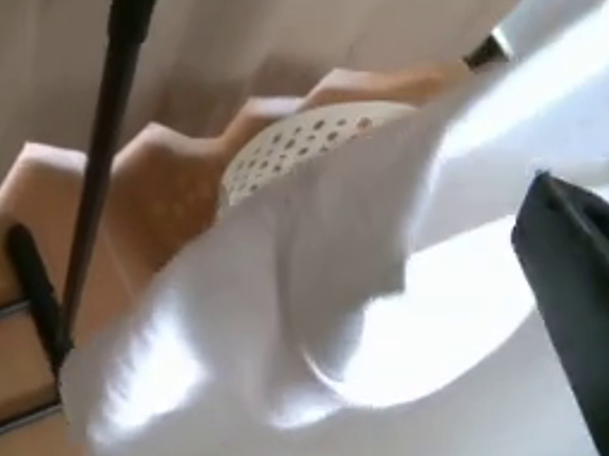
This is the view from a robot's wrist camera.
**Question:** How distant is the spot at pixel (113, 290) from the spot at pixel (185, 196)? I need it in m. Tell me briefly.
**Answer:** roughly 0.21m

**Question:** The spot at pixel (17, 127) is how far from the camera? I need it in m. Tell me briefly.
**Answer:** Depth: 1.02m.

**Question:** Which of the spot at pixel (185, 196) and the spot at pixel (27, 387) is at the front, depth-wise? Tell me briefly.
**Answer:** the spot at pixel (27, 387)

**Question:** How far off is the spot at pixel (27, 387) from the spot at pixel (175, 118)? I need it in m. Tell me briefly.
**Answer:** That's roughly 0.47m.

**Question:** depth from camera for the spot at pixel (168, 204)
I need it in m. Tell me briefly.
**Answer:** Close to 1.29m.

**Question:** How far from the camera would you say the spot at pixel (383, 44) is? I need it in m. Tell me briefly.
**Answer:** That's 1.28m.

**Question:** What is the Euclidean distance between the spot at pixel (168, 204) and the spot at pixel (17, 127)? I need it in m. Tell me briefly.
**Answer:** Close to 0.33m.

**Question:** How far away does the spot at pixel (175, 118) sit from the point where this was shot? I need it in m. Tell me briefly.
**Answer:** Somewhere near 1.22m.

